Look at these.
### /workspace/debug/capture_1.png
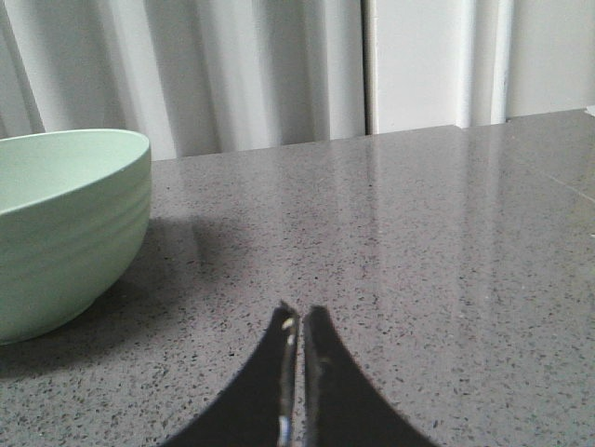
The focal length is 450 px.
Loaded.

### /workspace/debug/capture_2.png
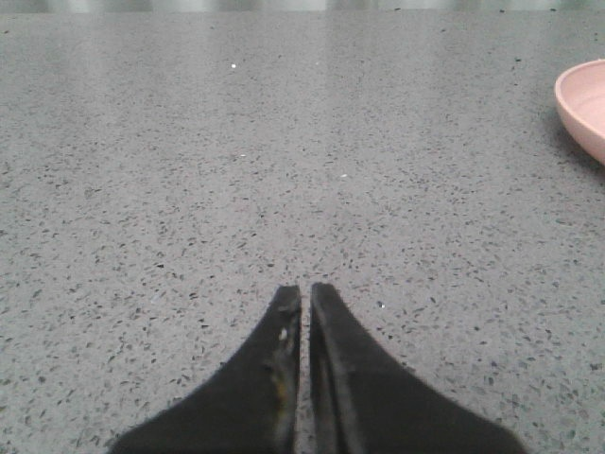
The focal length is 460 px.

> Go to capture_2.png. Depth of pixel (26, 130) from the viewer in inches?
12.3
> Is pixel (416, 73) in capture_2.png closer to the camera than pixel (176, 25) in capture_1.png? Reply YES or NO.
YES
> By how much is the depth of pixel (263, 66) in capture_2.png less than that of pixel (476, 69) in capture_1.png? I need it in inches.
7.0
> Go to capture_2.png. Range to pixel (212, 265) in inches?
7.8
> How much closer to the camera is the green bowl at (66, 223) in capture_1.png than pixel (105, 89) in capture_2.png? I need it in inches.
5.8
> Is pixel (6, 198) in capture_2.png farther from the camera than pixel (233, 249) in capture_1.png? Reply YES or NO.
NO
